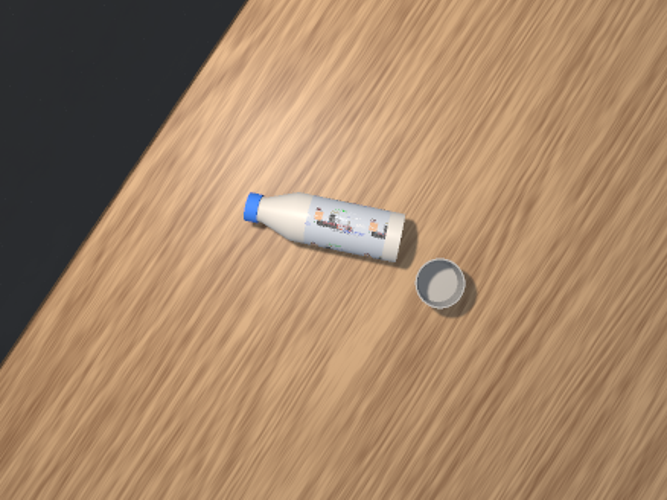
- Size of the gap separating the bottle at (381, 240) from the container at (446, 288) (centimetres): 2.5
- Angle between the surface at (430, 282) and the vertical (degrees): 90
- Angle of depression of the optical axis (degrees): 85
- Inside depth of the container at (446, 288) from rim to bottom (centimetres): 3.6
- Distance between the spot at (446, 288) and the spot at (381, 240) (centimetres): 9.8
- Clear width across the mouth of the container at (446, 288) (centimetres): 4.7
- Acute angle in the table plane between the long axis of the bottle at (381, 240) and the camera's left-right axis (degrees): 12
